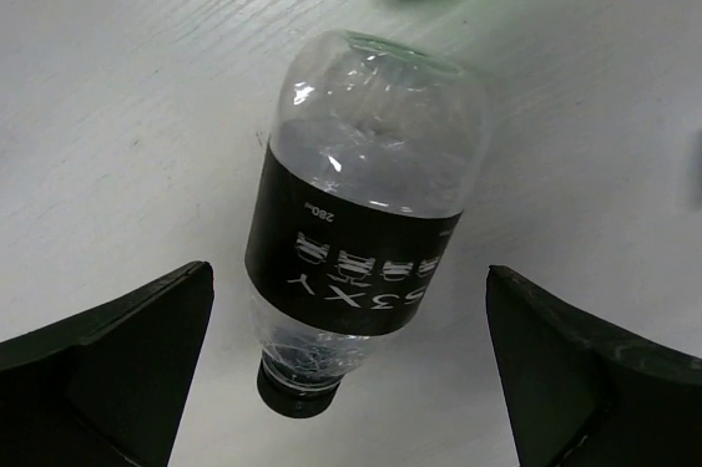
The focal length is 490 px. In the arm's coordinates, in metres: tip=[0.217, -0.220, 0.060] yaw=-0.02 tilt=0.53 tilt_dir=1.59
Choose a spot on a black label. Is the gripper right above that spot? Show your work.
Black label: pixel (344, 267)
Where the gripper would land: (347, 273)
Gap right in the picture ≈ 0.001 m
Gap up in the picture ≈ 0.010 m
Picture right, in the arm's axes = (cos(yaw), sin(yaw)) = (cos(-0.02), sin(-0.02)) = (1.000, -0.020)
Picture up, in the arm's axes = (-sin(yaw), cos(yaw)) = (0.020, 1.000)
Move = gap right × picture right + gap up × picture up = 0.001 × (1.000, -0.020) + 0.010 × (0.020, 1.000) = (0.001, 0.010) m
Goal = tip + move = (0.217, -0.220) + (0.001, 0.010) = (0.218, -0.210) m
Distance to move = √(0.001² + 0.010²) = 0.010 m
Lined up (within 0.02 m)? 0.010 < 0.02, so yes
